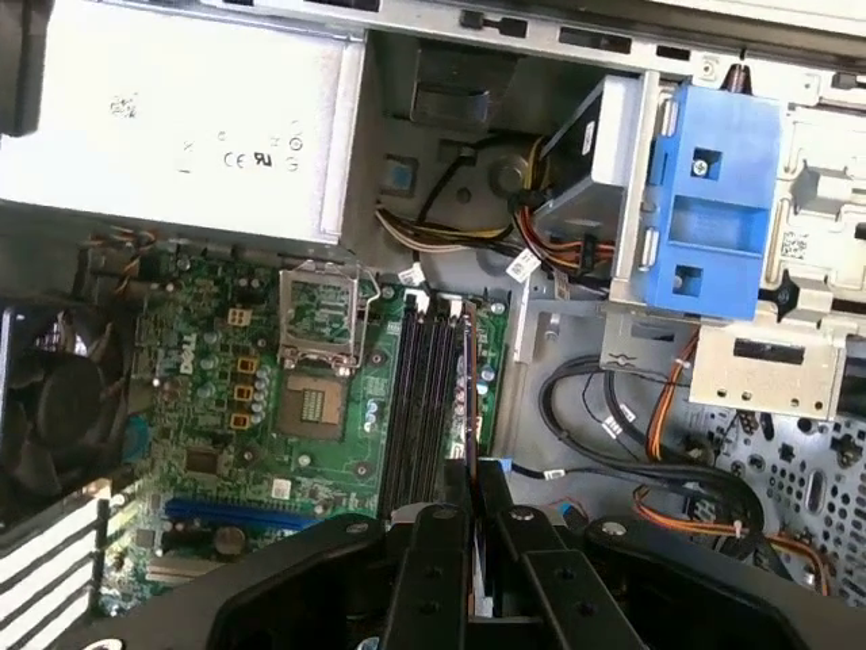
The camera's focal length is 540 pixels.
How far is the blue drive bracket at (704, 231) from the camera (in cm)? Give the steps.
True size ≈ 8.2 cm
Edges: (691, 313), (727, 93)
Apparent size = √((727 - 691)² + (313 - 93)²) = 223 px
Depth = focal length · true size / apparent size = 540 · 8.2 / 223 = 19.9 cm
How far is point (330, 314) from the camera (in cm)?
34.6
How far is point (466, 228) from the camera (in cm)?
35.5
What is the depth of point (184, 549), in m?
0.35
